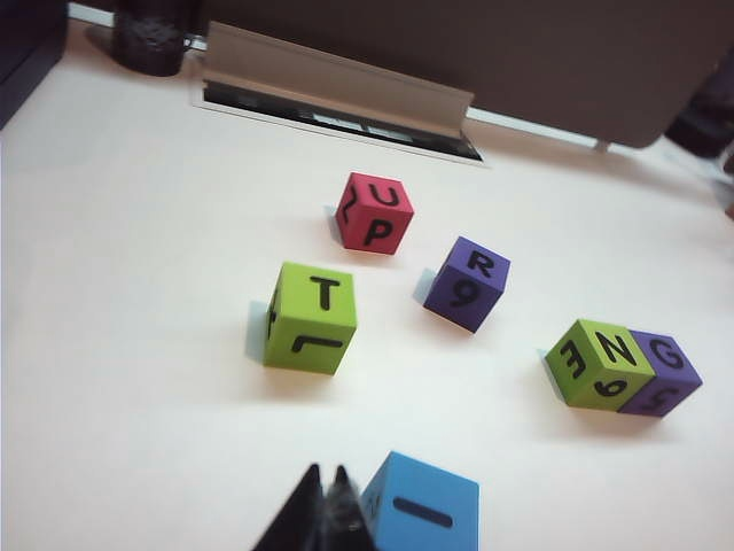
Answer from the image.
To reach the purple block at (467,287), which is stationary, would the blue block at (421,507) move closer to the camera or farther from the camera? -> farther
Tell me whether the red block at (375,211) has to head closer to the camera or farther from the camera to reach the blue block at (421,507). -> closer
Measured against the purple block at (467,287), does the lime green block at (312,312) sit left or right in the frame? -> left
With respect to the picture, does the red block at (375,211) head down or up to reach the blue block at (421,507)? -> down
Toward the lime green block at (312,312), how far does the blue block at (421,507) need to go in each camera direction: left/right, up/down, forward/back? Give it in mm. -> 62 mm to the left; 90 mm up; 70 mm forward
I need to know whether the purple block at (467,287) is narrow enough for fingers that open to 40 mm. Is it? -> no
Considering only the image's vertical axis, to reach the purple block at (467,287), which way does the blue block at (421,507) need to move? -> up
